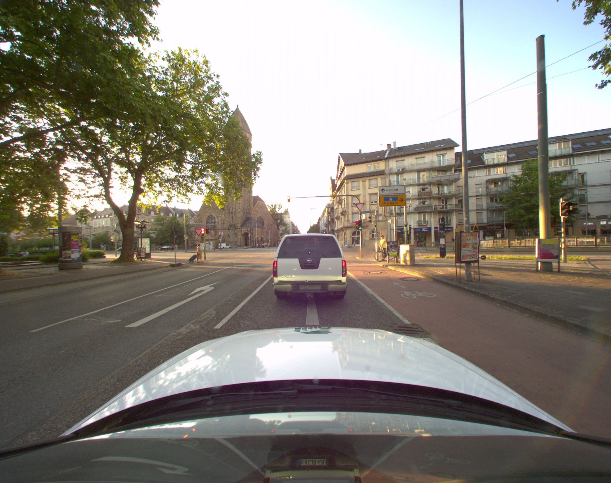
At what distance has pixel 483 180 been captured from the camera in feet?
147

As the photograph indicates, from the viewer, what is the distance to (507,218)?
40.8 m

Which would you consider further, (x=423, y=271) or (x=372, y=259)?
(x=372, y=259)

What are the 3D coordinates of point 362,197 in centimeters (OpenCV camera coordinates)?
(1147, -917, 5005)

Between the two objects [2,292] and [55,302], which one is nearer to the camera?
[55,302]

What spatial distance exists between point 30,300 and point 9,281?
606 centimetres

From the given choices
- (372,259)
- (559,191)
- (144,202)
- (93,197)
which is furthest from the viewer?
(559,191)

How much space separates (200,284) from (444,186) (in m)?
49.7

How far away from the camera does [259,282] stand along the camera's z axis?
874 cm

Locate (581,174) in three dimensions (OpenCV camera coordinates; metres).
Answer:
(46.75, -11.22, 39.40)

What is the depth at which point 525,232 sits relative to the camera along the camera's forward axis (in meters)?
48.6

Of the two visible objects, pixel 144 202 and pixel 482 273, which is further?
pixel 144 202

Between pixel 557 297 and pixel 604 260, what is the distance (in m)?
13.5

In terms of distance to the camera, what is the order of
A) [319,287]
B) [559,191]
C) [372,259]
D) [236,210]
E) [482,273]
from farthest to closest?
[236,210] > [559,191] > [372,259] > [482,273] > [319,287]

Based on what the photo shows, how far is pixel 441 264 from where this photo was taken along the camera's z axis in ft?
36.0

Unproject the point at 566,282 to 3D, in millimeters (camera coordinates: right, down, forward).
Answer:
(7546, 1218, 6728)

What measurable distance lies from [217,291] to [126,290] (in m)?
3.89

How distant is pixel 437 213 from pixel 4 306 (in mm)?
52072

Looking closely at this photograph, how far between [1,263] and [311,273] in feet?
56.7

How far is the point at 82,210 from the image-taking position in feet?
75.0

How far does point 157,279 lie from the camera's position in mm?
11039

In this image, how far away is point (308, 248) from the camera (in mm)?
5965

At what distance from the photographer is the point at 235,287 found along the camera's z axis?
7821 millimetres
